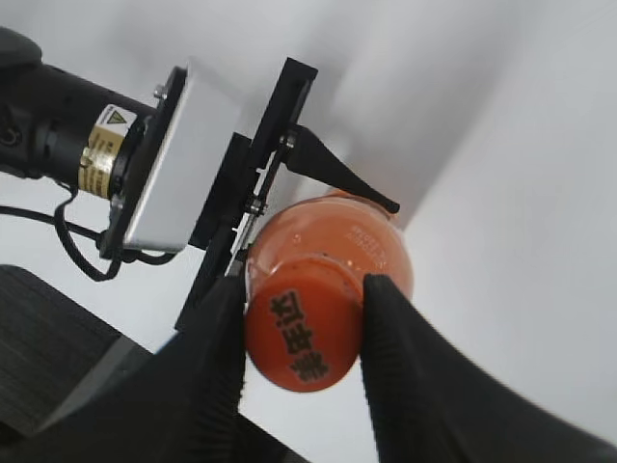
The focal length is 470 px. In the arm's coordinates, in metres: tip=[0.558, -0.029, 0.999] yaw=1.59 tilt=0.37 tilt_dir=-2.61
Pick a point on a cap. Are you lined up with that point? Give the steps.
Cap: at (304, 333)
Where the gripper would land: (306, 312)
Gap right in the picture ≈ 0.002 m
Gap up in the picture ≈ -0.002 m
Picture right, in the arm's axes = (cos(yaw), sin(yaw)) = (cos(1.59), sin(1.59)) = (-0.019, 1.000)
Picture up, in the arm's axes = (-sin(yaw), cos(yaw)) = (-1.000, -0.019)
Move = gap right * picture right + gap up * picture up = 0.002 * (-0.019, 1.000) + (-0.002) * (-1.000, -0.019) = (0.002, 0.002) m
New position = tip + move = (0.558, -0.029) + (0.002, 0.002) = (0.560, -0.027) m
Length of the move = sqrt(0.002^2 + 0.002^2) = 0.003 m
Lined up (within 0.02 m)? 0.003 < 0.02, so yes
